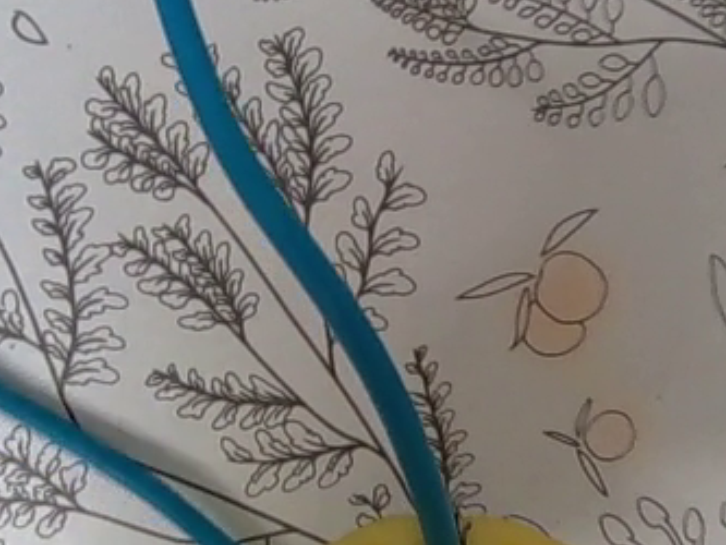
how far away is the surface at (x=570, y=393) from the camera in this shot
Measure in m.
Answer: 0.106 m
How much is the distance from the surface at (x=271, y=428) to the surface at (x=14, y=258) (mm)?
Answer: 35 mm
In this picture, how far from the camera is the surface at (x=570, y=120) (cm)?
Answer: 10.0 cm
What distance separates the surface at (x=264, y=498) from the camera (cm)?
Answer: 10.6 cm
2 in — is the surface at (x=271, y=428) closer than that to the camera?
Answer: No
